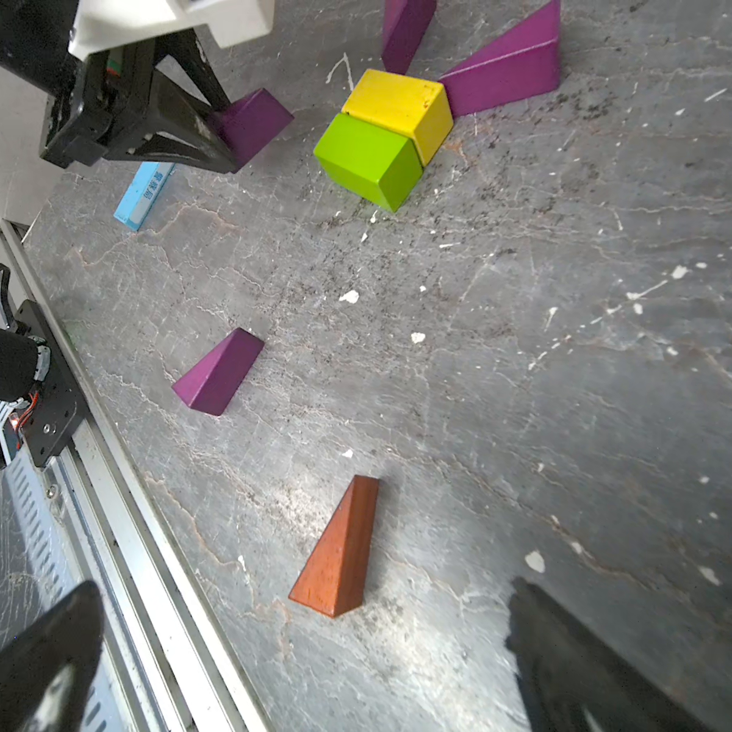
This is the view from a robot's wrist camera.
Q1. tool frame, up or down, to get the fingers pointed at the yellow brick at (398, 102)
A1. Up

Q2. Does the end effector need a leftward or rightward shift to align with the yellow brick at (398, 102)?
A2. Right

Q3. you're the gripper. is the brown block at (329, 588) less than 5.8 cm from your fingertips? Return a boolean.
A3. False

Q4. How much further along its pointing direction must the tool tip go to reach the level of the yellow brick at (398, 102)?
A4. 8.5 in

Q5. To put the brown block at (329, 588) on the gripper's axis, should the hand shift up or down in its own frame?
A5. Down

